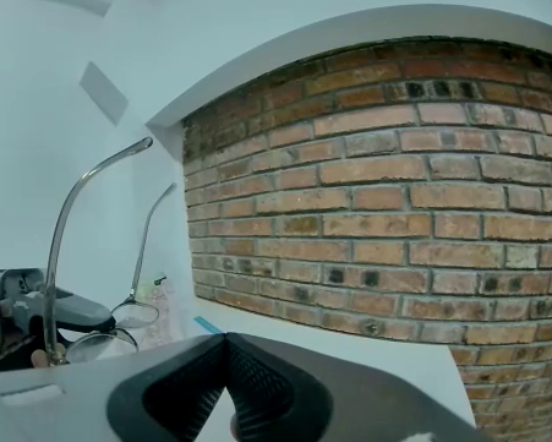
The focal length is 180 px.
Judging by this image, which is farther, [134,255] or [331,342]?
[134,255]

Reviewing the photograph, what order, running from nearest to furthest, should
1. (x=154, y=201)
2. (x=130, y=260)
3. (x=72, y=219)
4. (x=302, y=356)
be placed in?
1. (x=302, y=356)
2. (x=72, y=219)
3. (x=130, y=260)
4. (x=154, y=201)

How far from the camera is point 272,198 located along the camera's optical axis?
1.647 ft

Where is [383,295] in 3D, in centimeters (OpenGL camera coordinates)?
(25.5, -16.2, -39.4)

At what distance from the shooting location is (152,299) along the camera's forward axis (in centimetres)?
31.9

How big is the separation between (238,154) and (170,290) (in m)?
0.43

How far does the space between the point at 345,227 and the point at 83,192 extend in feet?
2.39

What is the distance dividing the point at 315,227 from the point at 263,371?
1.340 feet

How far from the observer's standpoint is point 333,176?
443mm

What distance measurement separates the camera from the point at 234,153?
0.55 meters

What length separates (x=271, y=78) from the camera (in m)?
0.49

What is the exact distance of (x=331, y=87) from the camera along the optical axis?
1.438ft

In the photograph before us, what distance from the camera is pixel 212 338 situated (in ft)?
0.27

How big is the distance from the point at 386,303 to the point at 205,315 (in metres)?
0.50

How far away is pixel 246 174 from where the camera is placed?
0.53 m

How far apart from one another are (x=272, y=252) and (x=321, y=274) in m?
0.14

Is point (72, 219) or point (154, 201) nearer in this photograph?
point (72, 219)

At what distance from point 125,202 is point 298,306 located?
0.62 meters

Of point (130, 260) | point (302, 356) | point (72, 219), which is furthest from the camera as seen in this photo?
point (130, 260)

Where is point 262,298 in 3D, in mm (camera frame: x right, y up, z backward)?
(-34, -227, -514)

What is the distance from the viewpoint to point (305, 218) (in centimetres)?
46.7

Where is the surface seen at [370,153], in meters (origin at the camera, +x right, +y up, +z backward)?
(0.217, 0.154, -0.413)

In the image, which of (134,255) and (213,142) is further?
(213,142)
